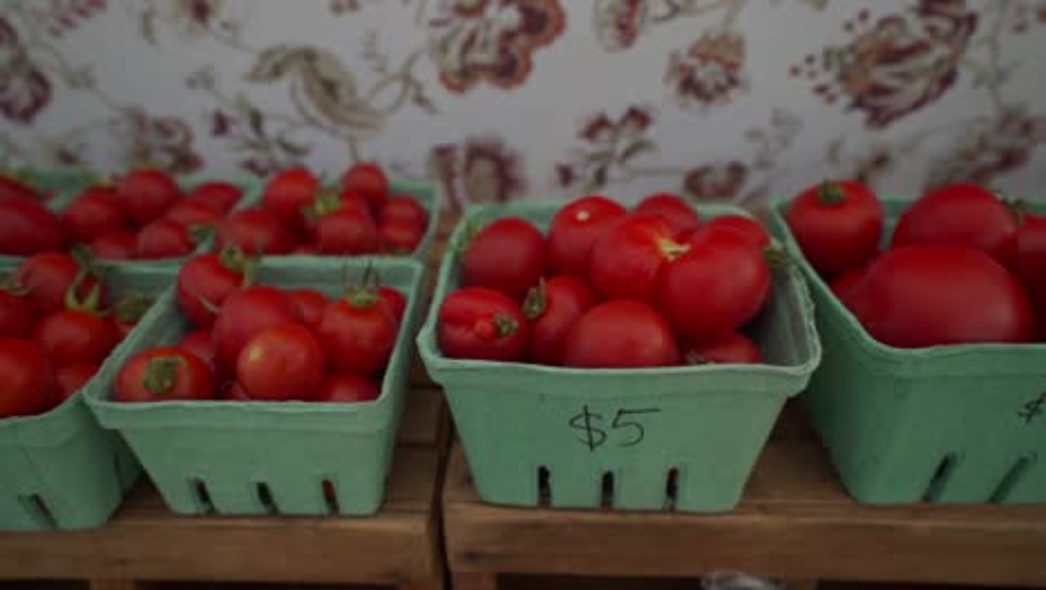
### How much distance separates the camera from the pile of tomatoes at (609, 287)? (in centimetres) Return JSON.
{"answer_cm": 50.2}

### What's the range from the camera to the price written in marker at (611, 432)? (in centimetres) Return JSON.
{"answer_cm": 47.4}

### depth from camera for the green cardboard berry basket at (620, 407)
(in centimetres) Return JSON.
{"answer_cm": 46.5}

### Estimate the distance between the camera and the red tomato at (942, 298). (in centimetres) Return JSON.
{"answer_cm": 47.8}

### Camera distance of the spot at pixel (640, 419)? (in centimetres) Return JSON.
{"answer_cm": 46.9}

### If I'm looking through this camera, how far away is the spot at pixel (271, 340)? (in centimetres) Return JSON.
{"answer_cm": 48.7}

### Say whether the spot at pixel (269, 454) is located less than 95 cm from the camera that shot this. Return JSON.
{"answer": true}

